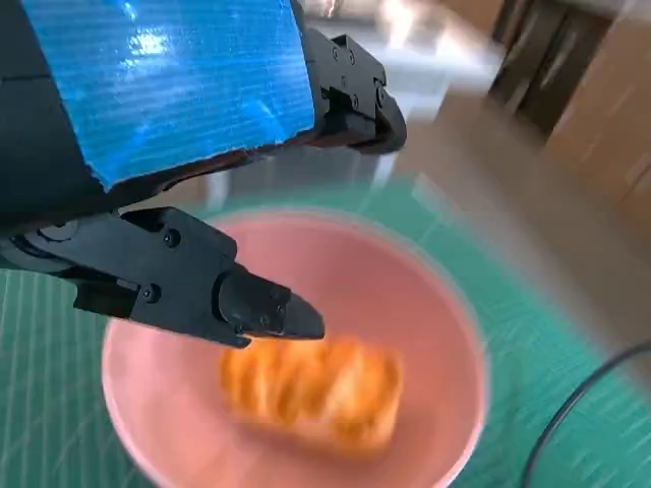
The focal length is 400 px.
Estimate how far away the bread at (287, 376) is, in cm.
22.2
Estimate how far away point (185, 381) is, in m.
0.208
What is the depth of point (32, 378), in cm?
26.0
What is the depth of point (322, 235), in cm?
25.8
